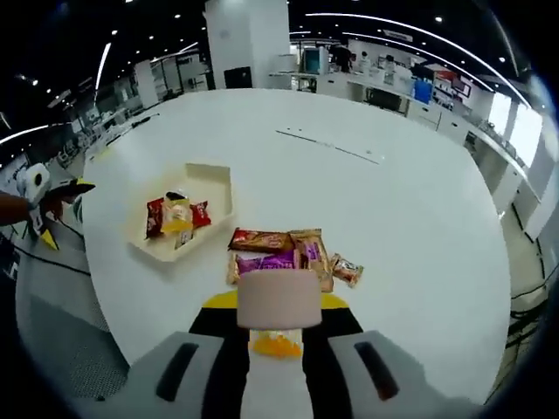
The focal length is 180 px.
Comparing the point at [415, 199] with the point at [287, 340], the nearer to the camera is the point at [287, 340].
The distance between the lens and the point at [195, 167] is 33.4 centimetres.
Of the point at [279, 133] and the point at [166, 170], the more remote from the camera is the point at [279, 133].
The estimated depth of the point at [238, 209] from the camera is 28.9 centimetres.
